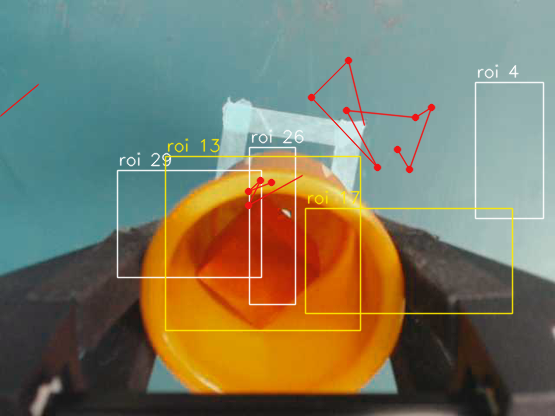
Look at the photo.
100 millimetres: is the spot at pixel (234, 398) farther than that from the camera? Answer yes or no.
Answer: no
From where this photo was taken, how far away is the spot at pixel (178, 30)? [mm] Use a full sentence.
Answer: Relative to the camera, the spot at pixel (178, 30) sits at a depth of 225 millimetres.
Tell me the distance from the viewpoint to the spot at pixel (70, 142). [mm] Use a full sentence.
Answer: The distance from the camera to the spot at pixel (70, 142) is 233 millimetres.
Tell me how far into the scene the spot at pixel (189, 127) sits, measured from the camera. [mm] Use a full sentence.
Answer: Looking through the camera, the spot at pixel (189, 127) is about 232 millimetres away.
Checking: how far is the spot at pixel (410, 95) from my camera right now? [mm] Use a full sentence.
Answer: The distance between the lens and the spot at pixel (410, 95) is 230 millimetres.
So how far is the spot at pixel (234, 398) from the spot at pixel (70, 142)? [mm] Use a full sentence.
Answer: The spot at pixel (70, 142) lies at a distance from the spot at pixel (234, 398) of about 184 millimetres.
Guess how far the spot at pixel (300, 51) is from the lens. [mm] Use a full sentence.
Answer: The camera sees the spot at pixel (300, 51) at a depth of 227 millimetres.
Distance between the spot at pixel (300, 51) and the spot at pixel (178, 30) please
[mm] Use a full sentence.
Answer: Going straight from the spot at pixel (300, 51) to the spot at pixel (178, 30) covers 50 millimetres.
